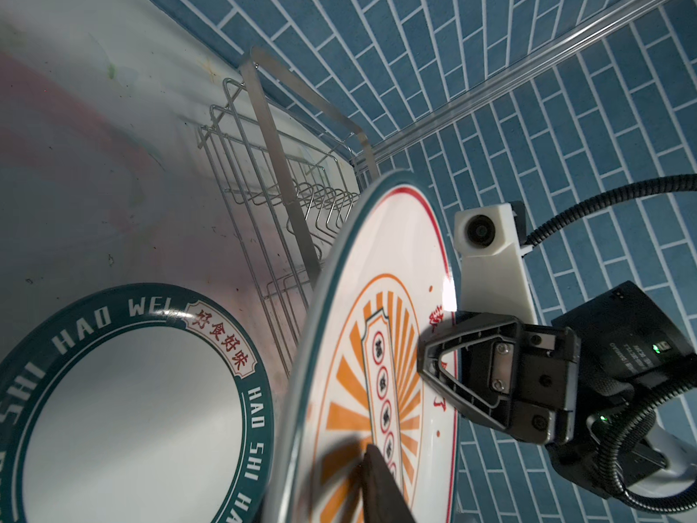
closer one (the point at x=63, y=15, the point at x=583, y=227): point at x=63, y=15
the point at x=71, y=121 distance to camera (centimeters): 21.5
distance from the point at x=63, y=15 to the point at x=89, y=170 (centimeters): 12.7
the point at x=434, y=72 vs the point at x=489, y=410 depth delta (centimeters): 46.9
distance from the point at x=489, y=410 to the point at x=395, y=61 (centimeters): 57.8
